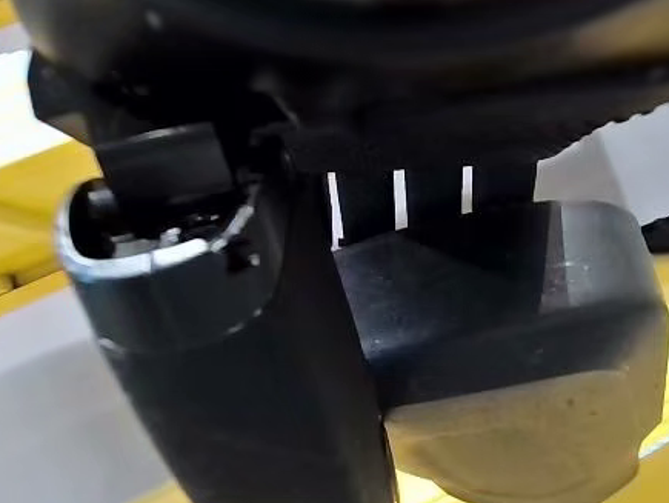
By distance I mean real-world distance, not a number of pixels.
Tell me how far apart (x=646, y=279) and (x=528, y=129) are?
0.158 feet

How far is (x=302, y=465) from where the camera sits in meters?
0.067

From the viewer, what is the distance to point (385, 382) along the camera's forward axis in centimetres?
8.1

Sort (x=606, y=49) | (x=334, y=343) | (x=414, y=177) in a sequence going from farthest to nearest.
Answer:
(x=414, y=177)
(x=334, y=343)
(x=606, y=49)

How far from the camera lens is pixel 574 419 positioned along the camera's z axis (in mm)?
81

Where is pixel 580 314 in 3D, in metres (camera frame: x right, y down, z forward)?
(0.044, 0.011, 0.078)

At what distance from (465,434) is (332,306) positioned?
38 mm

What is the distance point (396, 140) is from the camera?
0.061m

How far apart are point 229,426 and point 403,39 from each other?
5.2 centimetres

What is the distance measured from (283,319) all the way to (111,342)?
0.068ft

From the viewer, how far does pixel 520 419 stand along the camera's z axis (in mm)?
81

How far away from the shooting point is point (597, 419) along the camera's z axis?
82mm

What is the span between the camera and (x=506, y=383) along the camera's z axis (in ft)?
0.254

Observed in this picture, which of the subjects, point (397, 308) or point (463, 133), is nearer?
point (463, 133)

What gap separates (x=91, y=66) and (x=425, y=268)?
0.209ft

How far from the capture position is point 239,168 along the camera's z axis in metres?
0.062

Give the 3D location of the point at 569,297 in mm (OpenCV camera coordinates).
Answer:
(43, 8, 80)

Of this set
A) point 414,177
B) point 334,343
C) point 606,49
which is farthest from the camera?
point 414,177

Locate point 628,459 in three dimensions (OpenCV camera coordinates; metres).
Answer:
(0.061, 0.043, 0.089)

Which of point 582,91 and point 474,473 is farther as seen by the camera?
point 474,473

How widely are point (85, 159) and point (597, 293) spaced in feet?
1.157

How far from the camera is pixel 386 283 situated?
0.094 meters

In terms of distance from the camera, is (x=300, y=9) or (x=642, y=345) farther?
(x=642, y=345)
